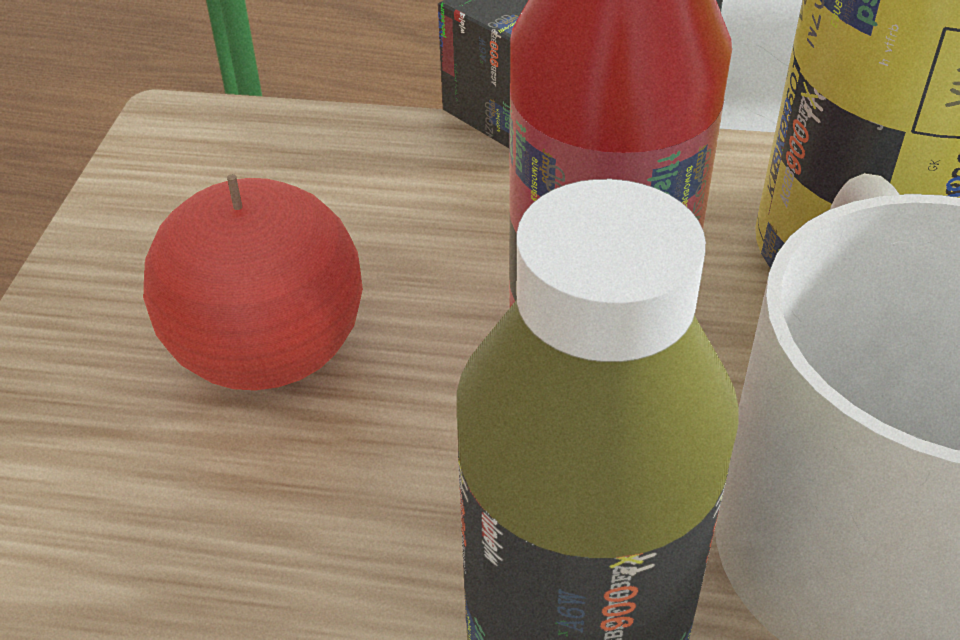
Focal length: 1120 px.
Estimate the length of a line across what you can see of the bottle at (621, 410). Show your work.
Physical span: about 5.1 cm
Endpoints: (456, 410), (738, 410)
Span in pixels = 738 - 456 = 282 px
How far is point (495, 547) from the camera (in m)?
0.210
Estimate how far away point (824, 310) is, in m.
0.277
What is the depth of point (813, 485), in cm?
23.1
